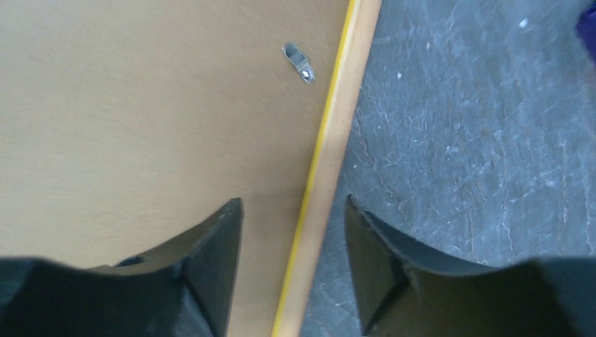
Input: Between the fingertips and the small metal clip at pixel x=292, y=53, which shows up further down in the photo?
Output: the fingertips
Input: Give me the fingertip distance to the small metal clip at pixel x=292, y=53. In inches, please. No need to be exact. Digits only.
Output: 3
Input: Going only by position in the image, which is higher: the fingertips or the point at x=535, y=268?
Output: the fingertips
